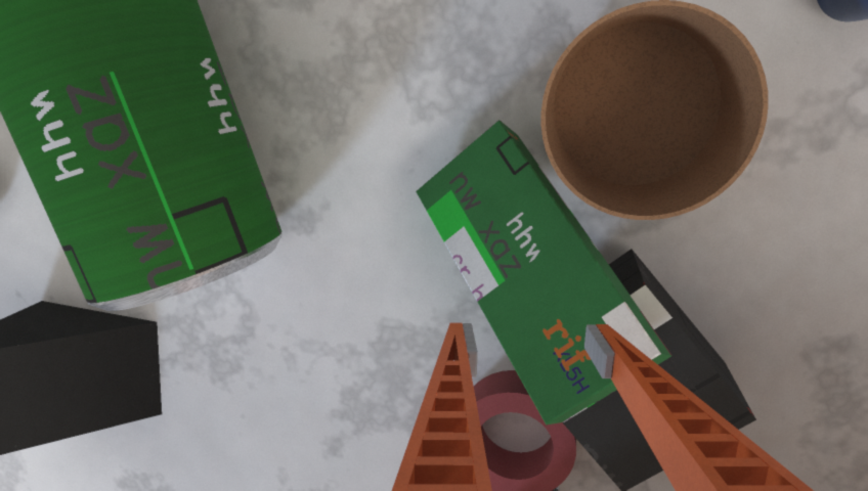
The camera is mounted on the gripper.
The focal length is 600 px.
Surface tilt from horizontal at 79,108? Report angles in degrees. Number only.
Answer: 17
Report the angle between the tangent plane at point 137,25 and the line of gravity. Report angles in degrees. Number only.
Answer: 35
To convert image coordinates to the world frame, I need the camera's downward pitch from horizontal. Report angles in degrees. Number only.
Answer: 70
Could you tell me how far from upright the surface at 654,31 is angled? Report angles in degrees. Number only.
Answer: 90
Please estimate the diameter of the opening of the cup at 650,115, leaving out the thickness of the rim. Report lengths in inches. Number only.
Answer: 2.4
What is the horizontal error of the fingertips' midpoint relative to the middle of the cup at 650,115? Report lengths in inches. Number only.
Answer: 2.4
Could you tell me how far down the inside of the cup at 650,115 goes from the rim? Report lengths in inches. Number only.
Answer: 1.6
